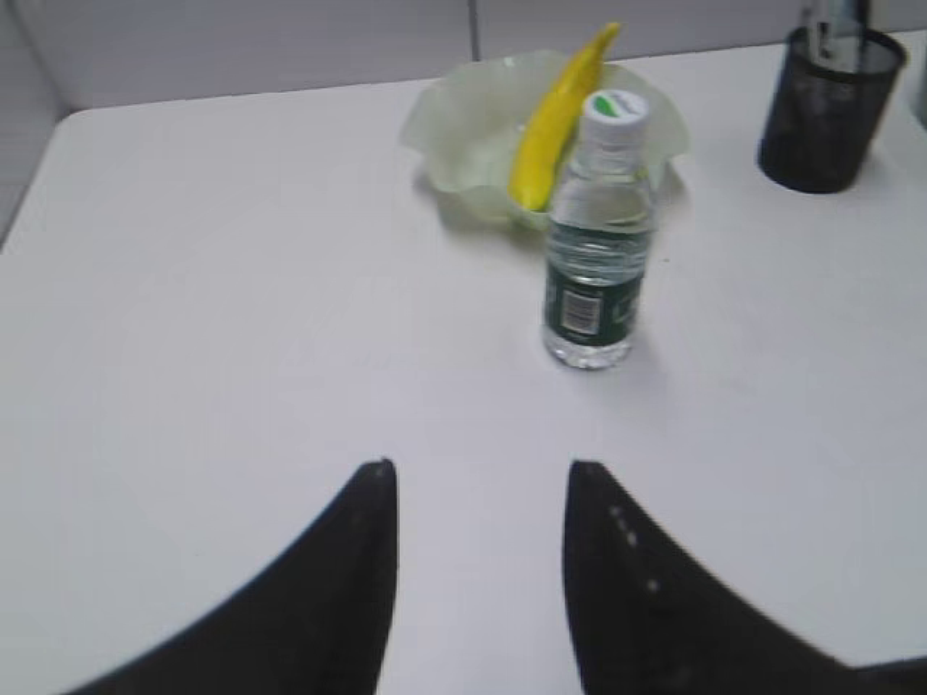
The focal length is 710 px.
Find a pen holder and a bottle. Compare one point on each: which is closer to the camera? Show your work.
Pen holder: at (826, 112), depth ~ 52.5 cm
Bottle: at (600, 209), depth ~ 37.0 cm
Compare the depths: 37.0 < 52.5
Closer: bottle
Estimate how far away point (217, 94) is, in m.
0.68
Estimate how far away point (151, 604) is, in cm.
35.8
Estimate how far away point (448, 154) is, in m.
0.60
